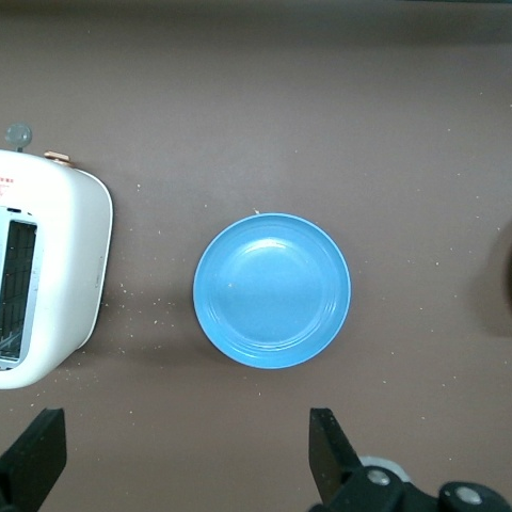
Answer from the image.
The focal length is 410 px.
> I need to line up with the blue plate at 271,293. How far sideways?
right: 8.3 cm
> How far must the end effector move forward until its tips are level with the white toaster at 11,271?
22.4 cm
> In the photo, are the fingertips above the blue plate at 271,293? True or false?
false
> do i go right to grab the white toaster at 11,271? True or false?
false
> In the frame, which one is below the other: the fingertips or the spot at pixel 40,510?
the spot at pixel 40,510
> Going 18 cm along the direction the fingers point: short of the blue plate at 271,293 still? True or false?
true
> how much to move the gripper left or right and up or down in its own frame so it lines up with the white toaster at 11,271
left: 18.1 cm, then up: 3.3 cm
